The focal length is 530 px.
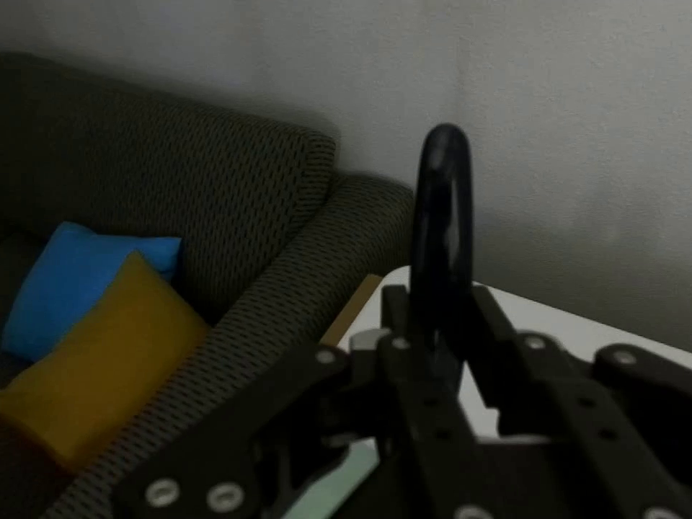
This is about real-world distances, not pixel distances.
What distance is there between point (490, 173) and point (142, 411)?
56.9 cm

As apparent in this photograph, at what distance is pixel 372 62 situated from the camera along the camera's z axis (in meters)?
0.777

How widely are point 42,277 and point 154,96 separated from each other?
1.179 ft

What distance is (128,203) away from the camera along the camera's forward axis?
91.5 cm

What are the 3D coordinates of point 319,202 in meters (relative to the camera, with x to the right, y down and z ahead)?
(-0.042, -0.091, 0.848)

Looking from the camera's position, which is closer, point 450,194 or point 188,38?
point 450,194

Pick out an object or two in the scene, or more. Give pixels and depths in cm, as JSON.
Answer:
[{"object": "handle", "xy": [444, 208], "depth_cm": 14.2}]

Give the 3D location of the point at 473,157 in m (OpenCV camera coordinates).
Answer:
(0.187, -0.151, 0.781)

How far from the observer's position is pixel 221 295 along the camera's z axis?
33.60 inches

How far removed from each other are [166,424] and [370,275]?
314mm

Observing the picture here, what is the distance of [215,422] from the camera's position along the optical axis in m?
0.097

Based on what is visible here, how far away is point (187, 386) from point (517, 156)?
532mm

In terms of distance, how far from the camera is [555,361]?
0.120 metres

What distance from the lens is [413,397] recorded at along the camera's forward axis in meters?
0.099

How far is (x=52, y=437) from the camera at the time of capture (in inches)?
25.81

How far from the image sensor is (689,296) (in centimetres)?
72.5

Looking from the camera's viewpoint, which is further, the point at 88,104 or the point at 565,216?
the point at 88,104
